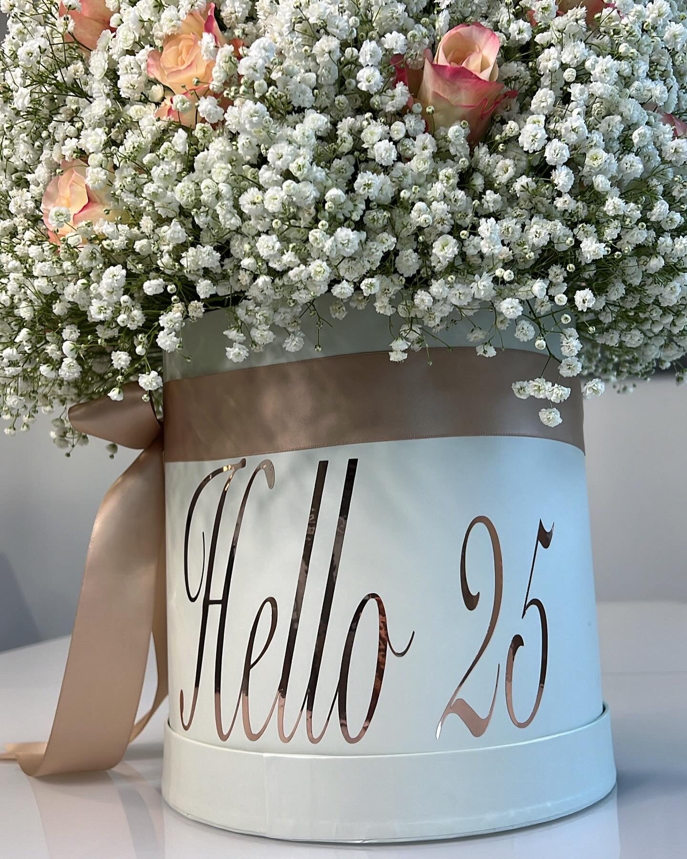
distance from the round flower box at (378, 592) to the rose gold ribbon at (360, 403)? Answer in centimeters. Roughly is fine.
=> about 9 centimeters
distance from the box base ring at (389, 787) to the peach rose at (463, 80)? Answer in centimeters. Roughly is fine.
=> about 32 centimeters
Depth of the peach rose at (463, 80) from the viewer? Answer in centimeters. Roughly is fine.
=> about 61 centimeters
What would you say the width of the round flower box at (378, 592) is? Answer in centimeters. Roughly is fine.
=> about 20 centimeters
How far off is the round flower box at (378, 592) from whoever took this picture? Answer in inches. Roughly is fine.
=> about 26 inches
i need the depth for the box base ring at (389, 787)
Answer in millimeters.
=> about 666 millimeters
